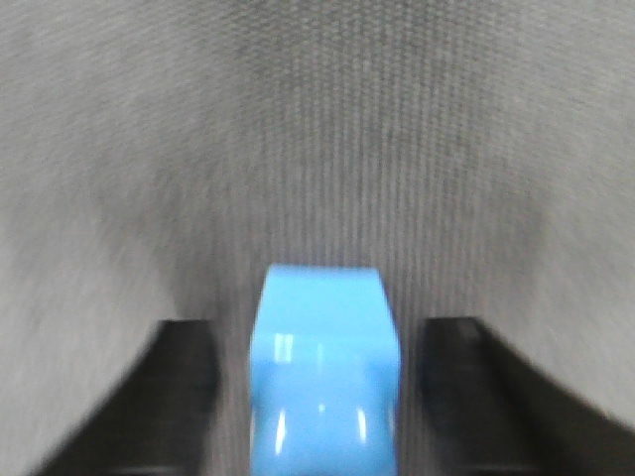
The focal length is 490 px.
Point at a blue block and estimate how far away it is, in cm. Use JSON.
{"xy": [324, 342], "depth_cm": 9.5}
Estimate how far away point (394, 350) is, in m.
0.100
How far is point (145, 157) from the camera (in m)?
0.127
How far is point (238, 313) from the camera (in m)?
0.143
